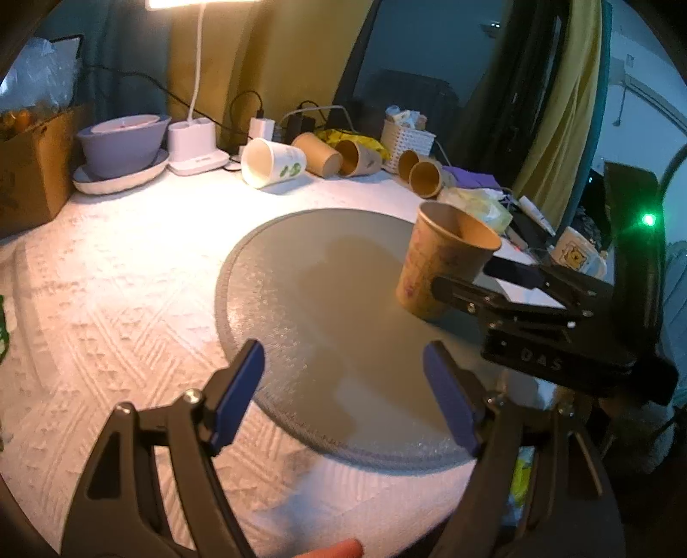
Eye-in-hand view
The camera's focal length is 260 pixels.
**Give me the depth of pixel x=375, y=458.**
I'd estimate 12.2 cm.

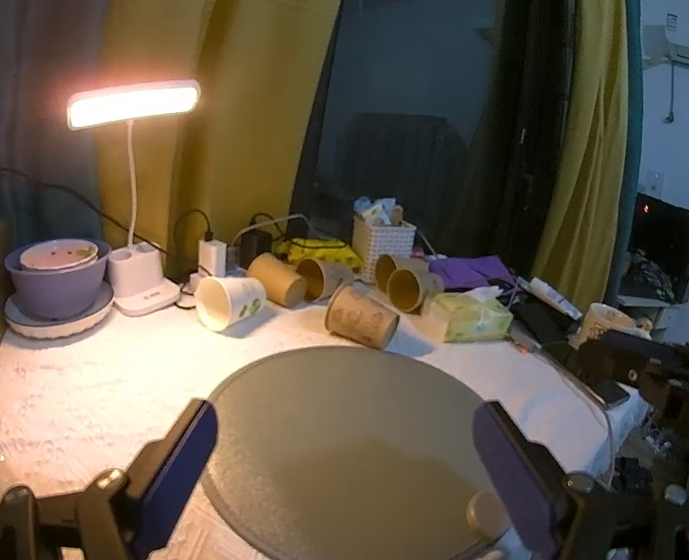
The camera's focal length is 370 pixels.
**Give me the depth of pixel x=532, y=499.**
I'd estimate 7.0 cm.

